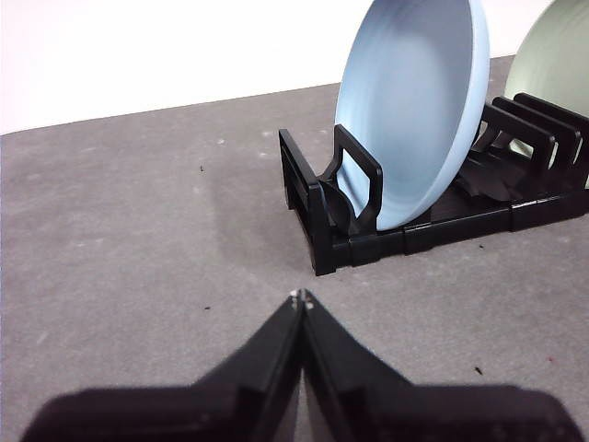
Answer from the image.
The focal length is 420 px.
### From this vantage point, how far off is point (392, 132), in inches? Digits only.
14.4

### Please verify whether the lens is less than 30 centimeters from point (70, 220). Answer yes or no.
no

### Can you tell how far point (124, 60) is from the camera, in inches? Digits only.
27.1

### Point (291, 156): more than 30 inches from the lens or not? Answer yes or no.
no

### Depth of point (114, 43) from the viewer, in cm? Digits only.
67.2

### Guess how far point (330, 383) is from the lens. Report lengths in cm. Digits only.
7.8

